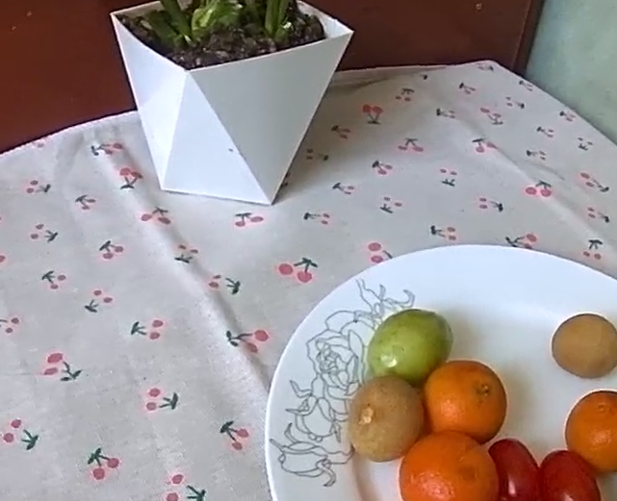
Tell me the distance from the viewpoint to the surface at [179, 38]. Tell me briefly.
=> The surface at [179, 38] lies at roughly 30.6 cm from the camera.
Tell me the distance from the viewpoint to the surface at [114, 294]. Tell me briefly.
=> The surface at [114, 294] lies at roughly 30.2 cm from the camera.
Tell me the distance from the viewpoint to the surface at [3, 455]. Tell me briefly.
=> The surface at [3, 455] lies at roughly 23.6 cm from the camera.
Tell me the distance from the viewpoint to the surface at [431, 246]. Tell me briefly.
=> The surface at [431, 246] lies at roughly 34.4 cm from the camera.
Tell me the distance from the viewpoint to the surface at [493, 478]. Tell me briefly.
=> The surface at [493, 478] lies at roughly 22.0 cm from the camera.
